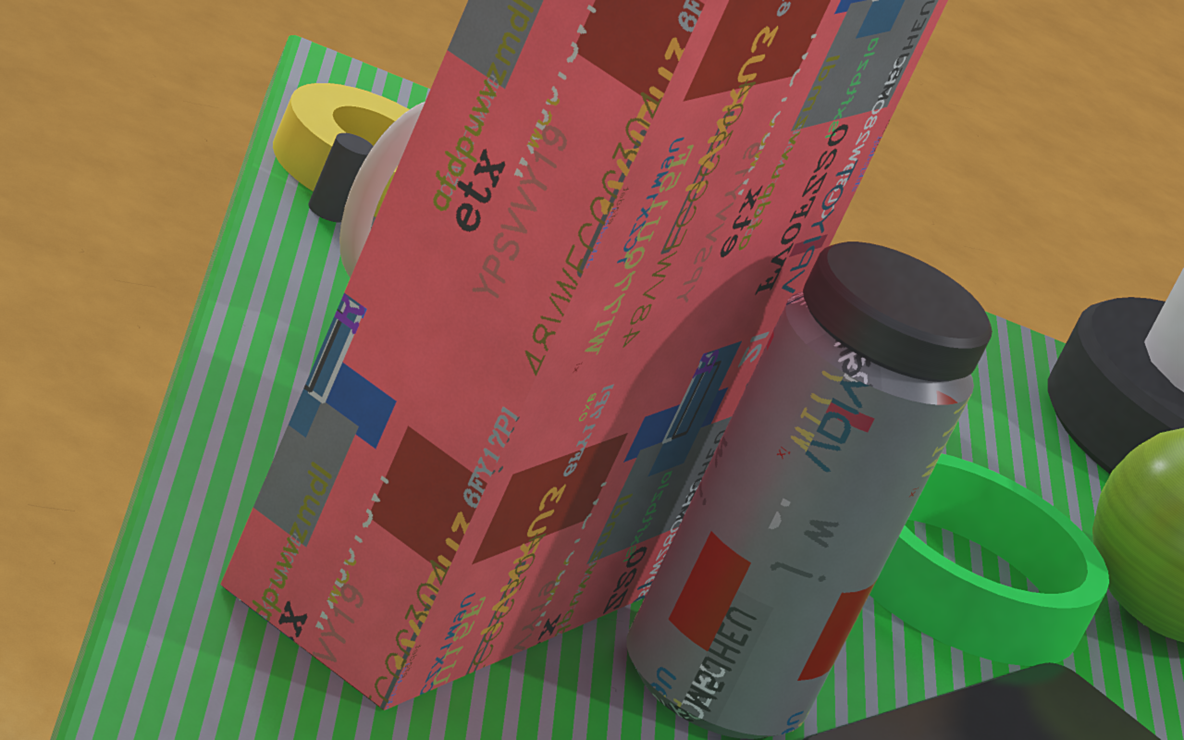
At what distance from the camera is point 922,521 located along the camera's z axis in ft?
4.430

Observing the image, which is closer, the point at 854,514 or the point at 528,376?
the point at 528,376

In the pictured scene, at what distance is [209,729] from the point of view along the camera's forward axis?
1059 millimetres

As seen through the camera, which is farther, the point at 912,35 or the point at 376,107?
the point at 376,107

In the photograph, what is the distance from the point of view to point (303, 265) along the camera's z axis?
4.368 ft

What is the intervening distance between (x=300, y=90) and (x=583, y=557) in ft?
1.034

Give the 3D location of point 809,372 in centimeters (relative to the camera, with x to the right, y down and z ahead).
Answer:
(6.3, 0.1, 111.5)

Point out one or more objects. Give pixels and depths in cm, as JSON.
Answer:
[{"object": "cap", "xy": [339, 176], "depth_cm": 136.3}]

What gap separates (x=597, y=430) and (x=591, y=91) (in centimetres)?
12.3

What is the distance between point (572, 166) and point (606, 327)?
58 millimetres

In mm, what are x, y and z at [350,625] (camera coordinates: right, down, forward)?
(-69, 73, 1103)

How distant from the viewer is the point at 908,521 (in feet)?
4.420

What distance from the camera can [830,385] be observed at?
1.112 metres

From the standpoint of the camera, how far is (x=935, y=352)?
1.107 metres

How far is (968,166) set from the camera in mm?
3593

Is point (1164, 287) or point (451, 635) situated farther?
point (1164, 287)

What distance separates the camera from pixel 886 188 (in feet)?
11.360

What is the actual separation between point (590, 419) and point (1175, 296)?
428 millimetres
